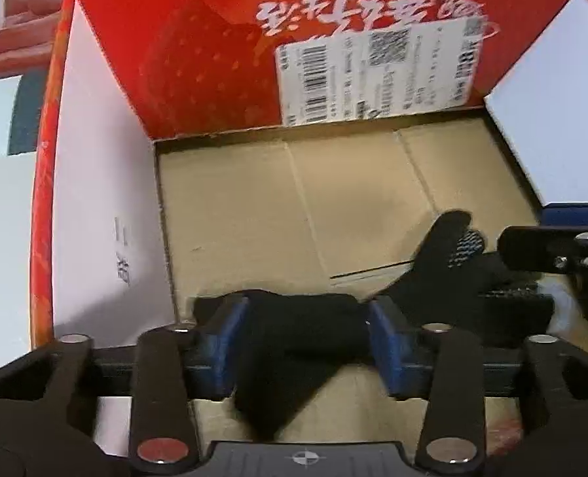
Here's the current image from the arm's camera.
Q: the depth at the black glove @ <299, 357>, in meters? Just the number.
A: 0.225
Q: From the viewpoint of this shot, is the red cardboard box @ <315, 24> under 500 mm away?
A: yes
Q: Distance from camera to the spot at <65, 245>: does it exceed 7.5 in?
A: no
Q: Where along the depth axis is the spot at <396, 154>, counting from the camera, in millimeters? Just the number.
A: 299
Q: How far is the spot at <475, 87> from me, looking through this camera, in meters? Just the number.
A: 0.295
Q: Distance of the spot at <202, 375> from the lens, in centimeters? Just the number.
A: 9.2
